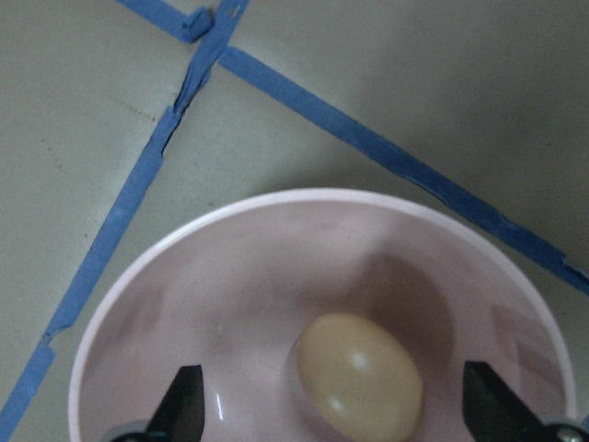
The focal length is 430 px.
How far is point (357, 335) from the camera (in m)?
0.166
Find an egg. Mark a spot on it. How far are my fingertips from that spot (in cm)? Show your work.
Where the fingertips would meet: pixel (330, 375), depth ≈ 16.0 cm
Egg: pixel (359, 377), depth ≈ 16.1 cm
Forward = object depth - fingertip depth = 16.1 - 16.0 = 0.1 cm
Right of the fingertips ≈ 1.1 cm
Down from the fingertips ≈ 0.1 cm
Total distance = √(forward² + right² + down²) = √(0.1² + 1.1² + 0.1²) = 1.1 cm
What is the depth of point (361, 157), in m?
0.180
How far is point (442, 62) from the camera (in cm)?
17.3
